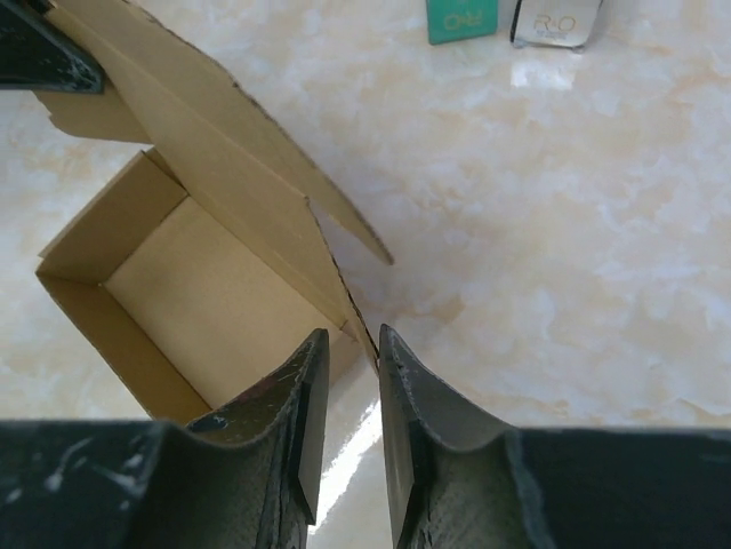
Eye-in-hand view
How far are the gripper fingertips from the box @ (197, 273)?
about 0.193 meters

